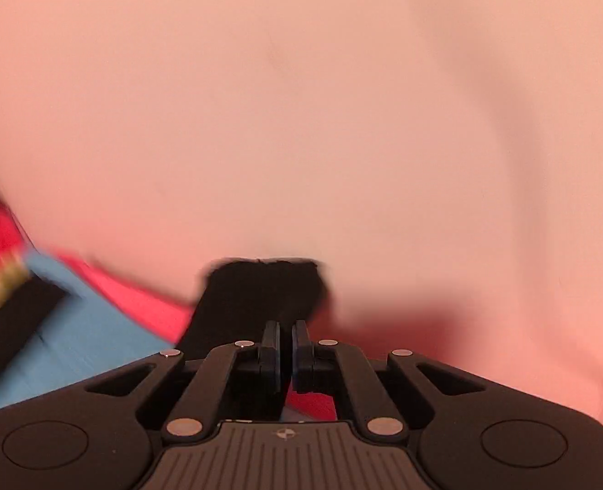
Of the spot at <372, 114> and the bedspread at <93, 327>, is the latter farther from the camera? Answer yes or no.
yes
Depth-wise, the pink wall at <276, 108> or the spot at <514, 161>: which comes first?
spot at <514, 161>
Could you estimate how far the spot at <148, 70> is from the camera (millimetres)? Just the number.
197
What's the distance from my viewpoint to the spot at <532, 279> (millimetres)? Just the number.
145
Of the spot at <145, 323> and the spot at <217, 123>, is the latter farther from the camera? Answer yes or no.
no
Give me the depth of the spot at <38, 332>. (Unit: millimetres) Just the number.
250
